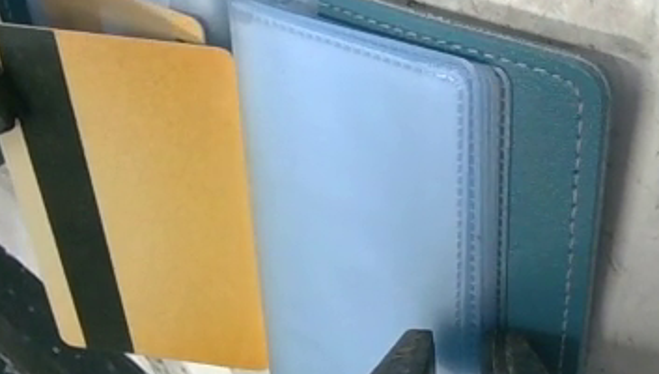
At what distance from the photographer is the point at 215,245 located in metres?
0.188

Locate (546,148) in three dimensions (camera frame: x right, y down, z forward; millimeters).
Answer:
(33, -6, 122)

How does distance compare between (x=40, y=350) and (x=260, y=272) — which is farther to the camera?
(x=40, y=350)

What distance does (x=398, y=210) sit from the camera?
14.4cm

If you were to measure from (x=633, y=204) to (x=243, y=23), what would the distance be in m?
0.077

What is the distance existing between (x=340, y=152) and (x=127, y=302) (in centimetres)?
8.5

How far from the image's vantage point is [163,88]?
0.570 ft

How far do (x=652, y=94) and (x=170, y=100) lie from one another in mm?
99

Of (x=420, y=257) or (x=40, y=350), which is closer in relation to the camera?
(x=420, y=257)

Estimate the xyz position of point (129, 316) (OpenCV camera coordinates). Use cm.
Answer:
(-4.8, 3.2, 21.1)

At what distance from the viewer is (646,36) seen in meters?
0.109

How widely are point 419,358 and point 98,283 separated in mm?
107

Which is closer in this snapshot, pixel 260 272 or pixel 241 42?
pixel 241 42

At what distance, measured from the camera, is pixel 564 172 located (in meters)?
0.121

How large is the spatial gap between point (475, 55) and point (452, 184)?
0.070ft

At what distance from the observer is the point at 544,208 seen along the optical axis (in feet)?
0.413

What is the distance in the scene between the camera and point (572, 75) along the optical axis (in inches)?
4.51

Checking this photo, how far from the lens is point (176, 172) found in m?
0.183

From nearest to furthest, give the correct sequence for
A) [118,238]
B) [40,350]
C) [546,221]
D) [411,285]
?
[546,221] < [411,285] < [118,238] < [40,350]

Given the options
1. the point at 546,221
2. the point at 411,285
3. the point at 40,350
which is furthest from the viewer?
the point at 40,350

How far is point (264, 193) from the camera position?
171 millimetres

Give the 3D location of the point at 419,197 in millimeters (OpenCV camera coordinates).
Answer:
(16, 2, 139)

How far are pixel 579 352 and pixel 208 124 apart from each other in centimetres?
8.8
